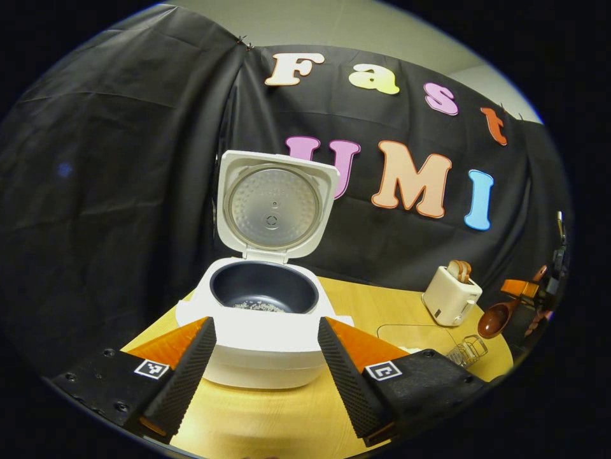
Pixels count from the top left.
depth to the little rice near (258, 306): 0.404 m
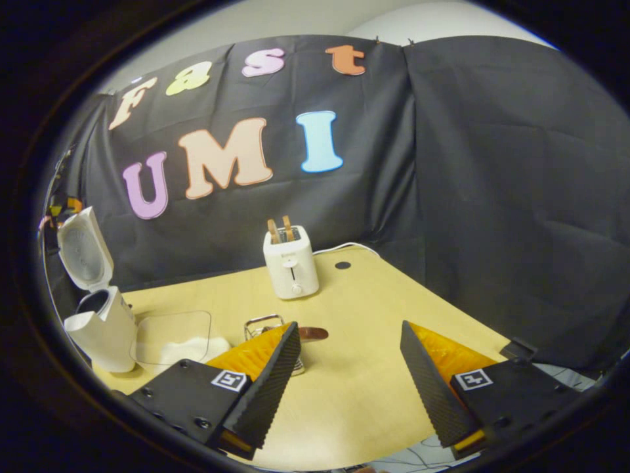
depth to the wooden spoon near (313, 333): 0.257 m
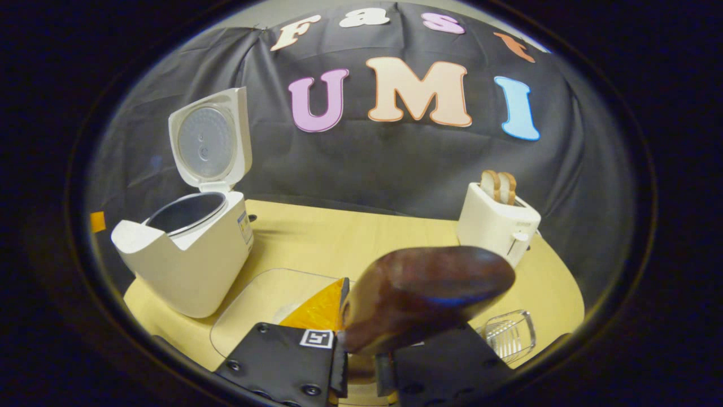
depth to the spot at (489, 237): 0.288 m
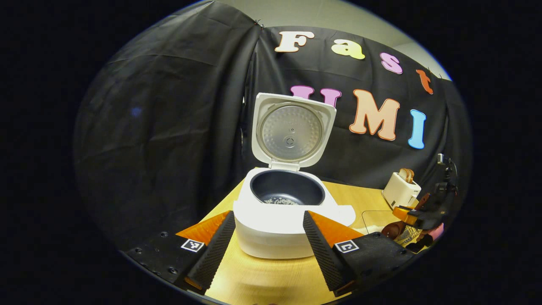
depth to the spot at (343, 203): 0.523 m
